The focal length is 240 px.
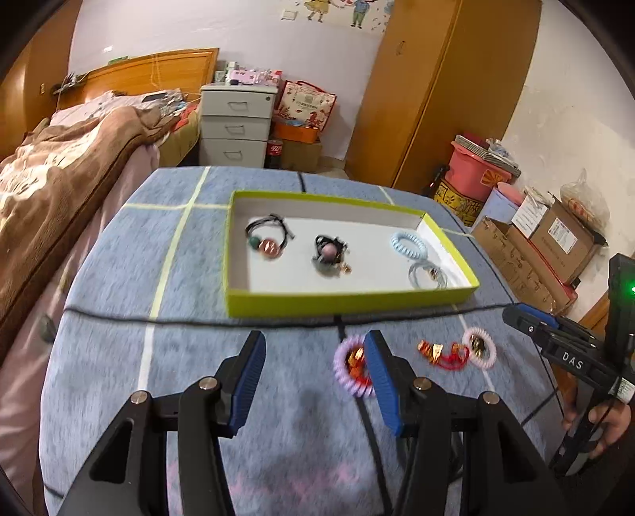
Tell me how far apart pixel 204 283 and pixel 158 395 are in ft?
0.342

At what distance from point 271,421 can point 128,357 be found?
0.369 feet

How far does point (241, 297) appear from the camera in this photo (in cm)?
16.5

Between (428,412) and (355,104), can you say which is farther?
(355,104)

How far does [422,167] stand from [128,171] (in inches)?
45.79

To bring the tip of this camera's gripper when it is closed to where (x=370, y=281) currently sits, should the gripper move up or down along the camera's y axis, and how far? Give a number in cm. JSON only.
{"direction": "up", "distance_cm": 2.7}

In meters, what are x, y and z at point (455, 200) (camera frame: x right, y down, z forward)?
(0.653, -0.334, 0.953)

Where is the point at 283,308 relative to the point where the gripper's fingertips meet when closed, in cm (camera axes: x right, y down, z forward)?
(-2.2, -0.8, 5.2)

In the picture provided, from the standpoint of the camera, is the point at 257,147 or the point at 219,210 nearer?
the point at 219,210

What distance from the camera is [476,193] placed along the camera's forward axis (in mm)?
905

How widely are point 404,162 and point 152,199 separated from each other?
1.048 m

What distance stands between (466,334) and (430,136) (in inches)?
40.06

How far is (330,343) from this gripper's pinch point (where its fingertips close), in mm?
63

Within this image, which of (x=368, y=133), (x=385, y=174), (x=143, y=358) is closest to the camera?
(x=143, y=358)

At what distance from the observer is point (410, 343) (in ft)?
0.666

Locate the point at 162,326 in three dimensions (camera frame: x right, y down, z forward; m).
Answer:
(-0.116, 0.041, 0.159)

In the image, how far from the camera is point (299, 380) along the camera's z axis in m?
0.161

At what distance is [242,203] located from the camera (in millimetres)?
265

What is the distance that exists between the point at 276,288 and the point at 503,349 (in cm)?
27.5

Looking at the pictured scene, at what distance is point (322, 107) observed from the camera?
4.255 feet

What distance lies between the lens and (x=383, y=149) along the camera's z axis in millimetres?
1134

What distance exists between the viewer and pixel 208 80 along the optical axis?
1.056 meters

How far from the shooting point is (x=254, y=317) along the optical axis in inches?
7.27

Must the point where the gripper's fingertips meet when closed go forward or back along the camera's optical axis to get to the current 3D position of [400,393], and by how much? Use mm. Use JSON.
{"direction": "back", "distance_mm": 59}

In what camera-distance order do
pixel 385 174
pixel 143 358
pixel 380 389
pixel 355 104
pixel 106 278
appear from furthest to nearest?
pixel 355 104, pixel 385 174, pixel 106 278, pixel 143 358, pixel 380 389

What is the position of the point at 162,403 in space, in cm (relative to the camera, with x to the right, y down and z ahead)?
(-5.4, 4.6, 6.5)

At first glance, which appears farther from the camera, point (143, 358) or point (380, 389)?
point (143, 358)
